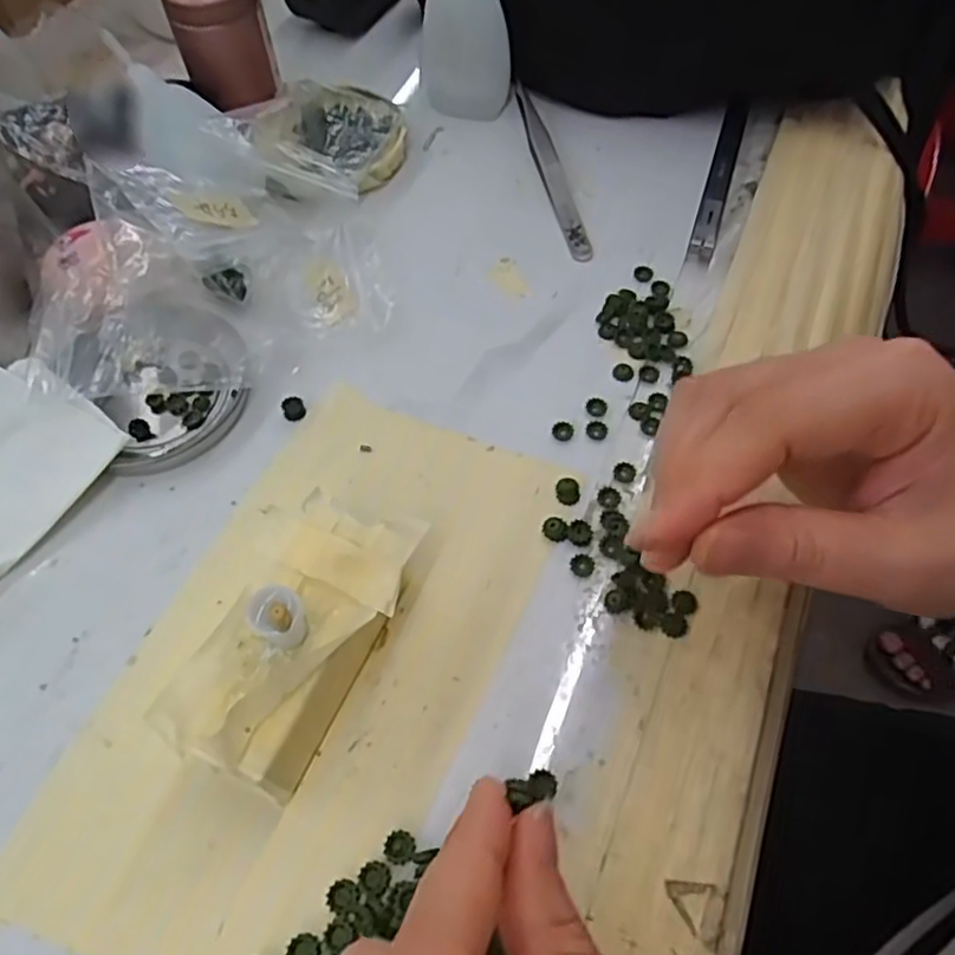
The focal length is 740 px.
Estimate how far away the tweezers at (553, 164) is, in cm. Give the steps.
Opposite edges: (517, 85), (586, 261)
Physical size parallel to the image plane ≈ 9.3 cm
Size in the image = √((586 - 517)² + (261 - 85)²) = 189 px
Depth = focal length · physical size / size in the image = 740 · 9.3 / 189 = 36.4 cm
